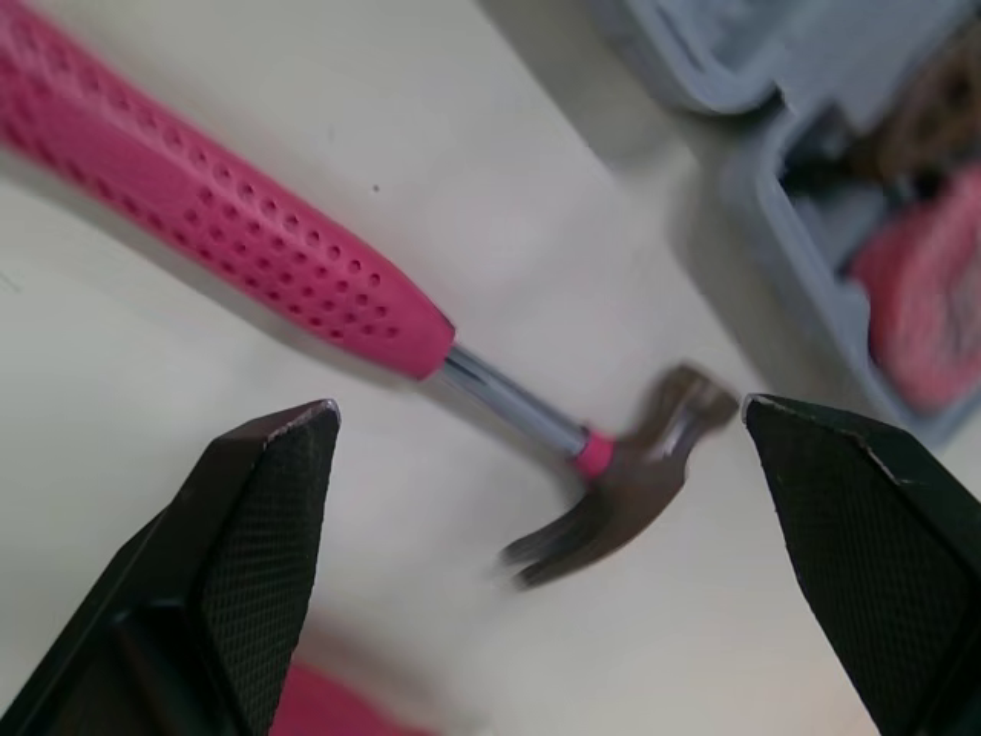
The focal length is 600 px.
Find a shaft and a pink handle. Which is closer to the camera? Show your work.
Shaft: pixel (523, 410), depth ≈ 14.2 cm
Pink handle: pixel (72, 115), depth ≈ 9.3 cm
Compare the depths: 9.3 < 14.2
Answer: pink handle
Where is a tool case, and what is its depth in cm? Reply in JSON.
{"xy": [830, 62], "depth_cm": 12.7}
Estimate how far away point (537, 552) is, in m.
0.160
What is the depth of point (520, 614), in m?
0.163
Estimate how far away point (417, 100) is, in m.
0.118
